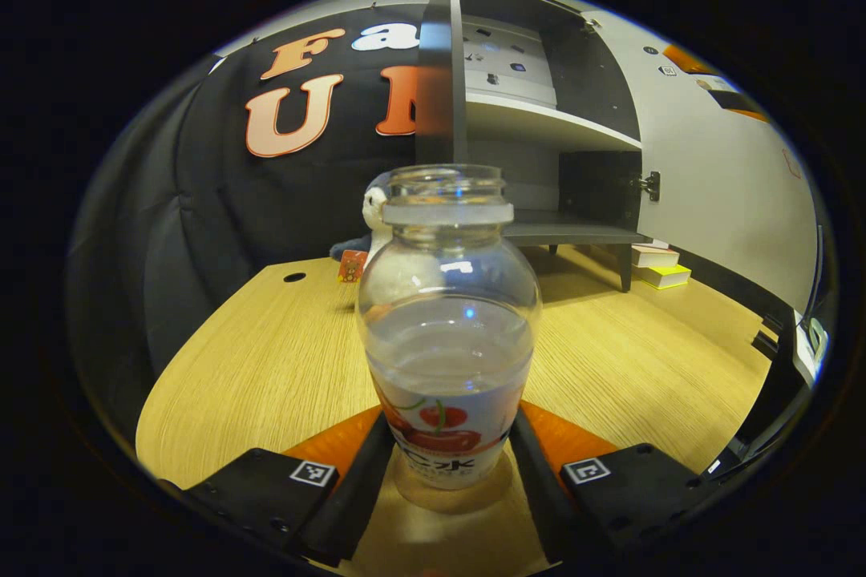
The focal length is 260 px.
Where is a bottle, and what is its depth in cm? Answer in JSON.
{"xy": [451, 297], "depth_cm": 7.7}
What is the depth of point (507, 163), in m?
0.483
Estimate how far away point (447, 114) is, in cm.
23.3
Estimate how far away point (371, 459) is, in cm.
8.5
